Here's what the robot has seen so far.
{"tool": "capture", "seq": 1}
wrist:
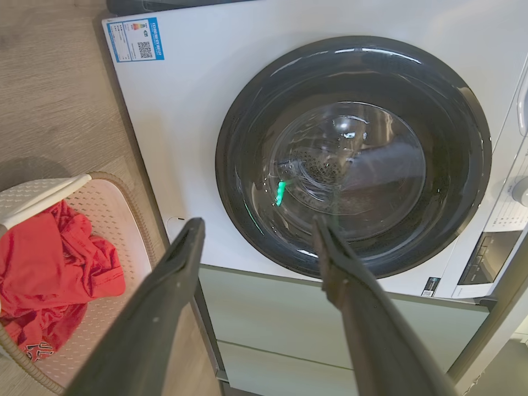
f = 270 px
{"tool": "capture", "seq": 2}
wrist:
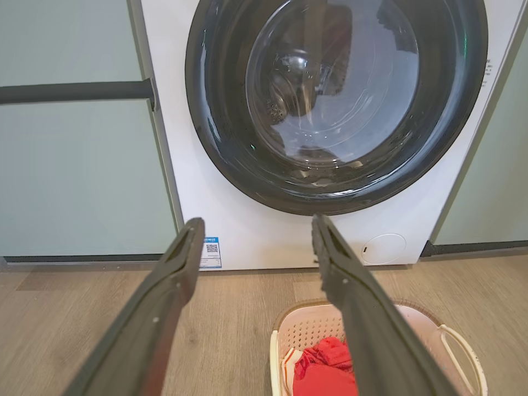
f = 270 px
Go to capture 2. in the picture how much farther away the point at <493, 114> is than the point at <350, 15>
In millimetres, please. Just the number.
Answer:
108
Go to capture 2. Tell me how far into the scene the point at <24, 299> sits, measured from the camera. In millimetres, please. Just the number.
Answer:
679
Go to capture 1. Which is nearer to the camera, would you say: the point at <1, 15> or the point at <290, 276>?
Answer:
point at <1, 15>
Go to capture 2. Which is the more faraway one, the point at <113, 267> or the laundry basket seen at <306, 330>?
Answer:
point at <113, 267>
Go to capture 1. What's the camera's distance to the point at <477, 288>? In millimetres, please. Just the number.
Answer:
583
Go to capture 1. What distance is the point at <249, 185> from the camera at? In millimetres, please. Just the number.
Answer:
546
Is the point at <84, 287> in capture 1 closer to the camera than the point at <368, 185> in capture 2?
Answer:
yep
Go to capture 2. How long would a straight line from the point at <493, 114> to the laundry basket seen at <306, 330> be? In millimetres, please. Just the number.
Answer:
564
